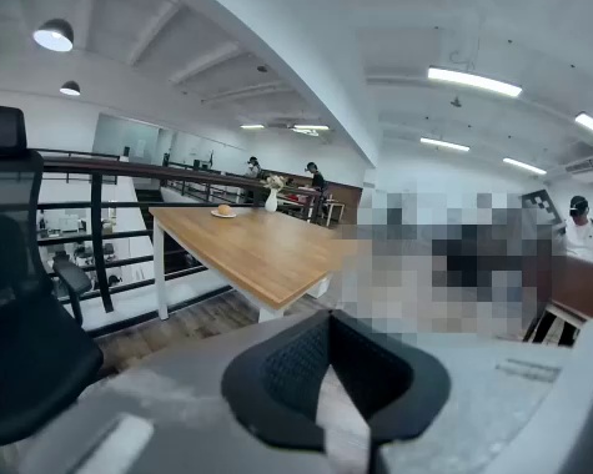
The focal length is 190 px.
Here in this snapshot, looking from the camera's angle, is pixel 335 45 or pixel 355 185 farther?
pixel 355 185

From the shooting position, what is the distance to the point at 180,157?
6.19 meters

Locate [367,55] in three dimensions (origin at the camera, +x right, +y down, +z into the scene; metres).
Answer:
(1.137, -3.090, 2.190)

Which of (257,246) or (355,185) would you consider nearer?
(257,246)

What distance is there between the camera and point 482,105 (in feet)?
6.69

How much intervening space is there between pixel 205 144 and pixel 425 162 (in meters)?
7.63

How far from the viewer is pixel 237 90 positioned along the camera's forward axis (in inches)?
182.13

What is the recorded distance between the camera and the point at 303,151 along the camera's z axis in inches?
244.32

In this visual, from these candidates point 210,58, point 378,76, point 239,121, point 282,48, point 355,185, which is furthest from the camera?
point 239,121

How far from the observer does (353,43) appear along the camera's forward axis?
6.416 ft

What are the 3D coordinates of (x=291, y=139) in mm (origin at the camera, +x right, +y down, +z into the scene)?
(-248, -3548, 6294)

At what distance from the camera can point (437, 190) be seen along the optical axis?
439.1 centimetres

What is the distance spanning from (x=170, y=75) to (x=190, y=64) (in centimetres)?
128.2

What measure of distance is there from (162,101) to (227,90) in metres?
2.47

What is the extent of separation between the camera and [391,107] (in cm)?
351.1

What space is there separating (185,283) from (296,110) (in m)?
5.88

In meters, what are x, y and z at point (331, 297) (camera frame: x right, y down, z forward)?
(0.359, 0.649, 1.957)

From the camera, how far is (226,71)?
3767 mm

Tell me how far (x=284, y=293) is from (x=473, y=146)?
246.39 inches

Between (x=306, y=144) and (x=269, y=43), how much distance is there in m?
5.31

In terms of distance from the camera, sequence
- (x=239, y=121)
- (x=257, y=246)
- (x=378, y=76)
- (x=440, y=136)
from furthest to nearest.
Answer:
1. (x=239, y=121)
2. (x=440, y=136)
3. (x=378, y=76)
4. (x=257, y=246)

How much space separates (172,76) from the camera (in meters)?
4.18

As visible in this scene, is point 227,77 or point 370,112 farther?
point 227,77
